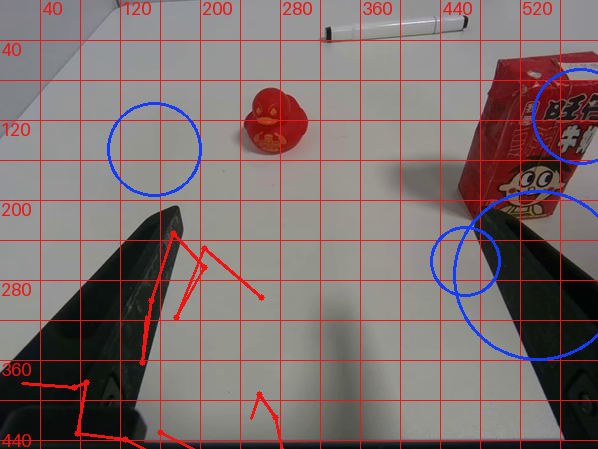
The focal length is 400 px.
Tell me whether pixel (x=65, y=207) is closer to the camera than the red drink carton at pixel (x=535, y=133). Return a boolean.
false
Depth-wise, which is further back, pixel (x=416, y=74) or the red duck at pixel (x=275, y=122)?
pixel (x=416, y=74)
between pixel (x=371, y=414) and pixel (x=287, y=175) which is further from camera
pixel (x=287, y=175)
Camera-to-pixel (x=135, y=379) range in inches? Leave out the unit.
4.0
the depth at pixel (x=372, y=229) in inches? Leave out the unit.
11.2
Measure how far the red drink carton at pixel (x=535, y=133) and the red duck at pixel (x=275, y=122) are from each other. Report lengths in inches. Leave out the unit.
7.2
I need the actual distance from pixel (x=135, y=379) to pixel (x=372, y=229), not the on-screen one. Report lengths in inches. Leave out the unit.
8.2
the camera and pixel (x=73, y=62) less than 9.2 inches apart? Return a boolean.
false
